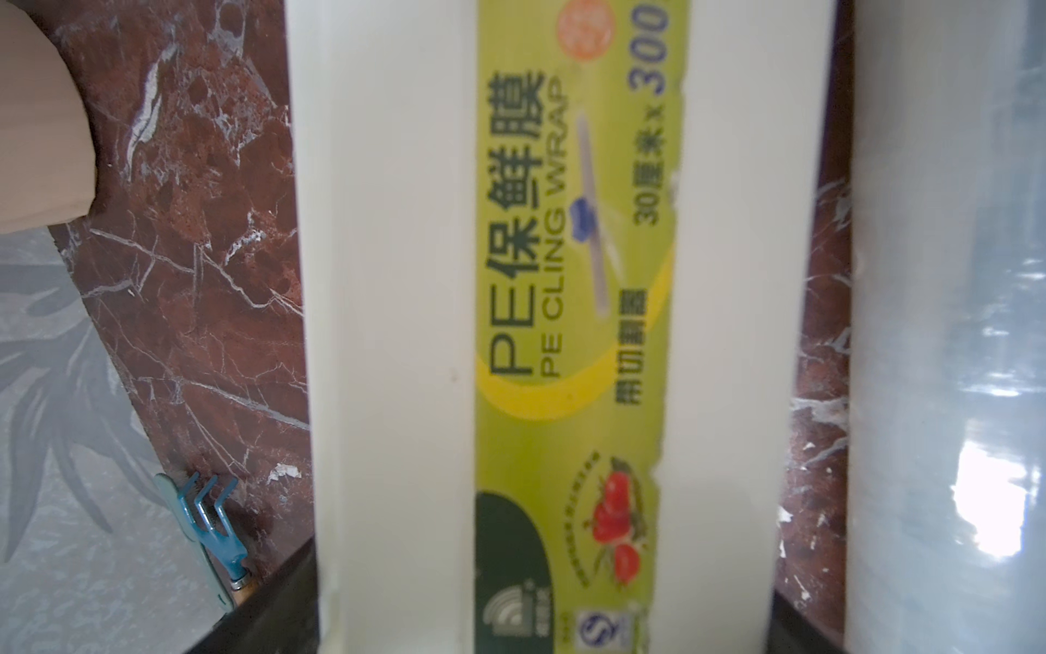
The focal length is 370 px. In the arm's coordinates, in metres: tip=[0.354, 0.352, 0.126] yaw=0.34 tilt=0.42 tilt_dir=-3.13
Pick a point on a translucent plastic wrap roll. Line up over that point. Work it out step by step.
Translucent plastic wrap roll: at (946, 566)
Going straight down, the gripper lands at: (605, 364)
Offset right in the picture ≈ 0.153 m
Offset up in the picture ≈ -0.064 m
Picture right, in the arm's axes = (cos(yaw), sin(yaw)) = (cos(0.34), sin(0.34)) = (0.943, 0.333)
Picture up, in the arm's axes = (-sin(yaw), cos(yaw)) = (-0.333, 0.943)
Move = offset right × picture right + offset up × picture up = 0.153 × (0.943, 0.333) + (-0.064) × (-0.333, 0.943) = (0.166, -0.009) m
Target = tip + move = (0.354, 0.352) + (0.166, -0.009) = (0.520, 0.343) m
Length of the move = √(0.166² + (-0.009)²) = 0.166 m
Lined up already (within 0.02 m)? 0.166 ≥ 0.02, so no
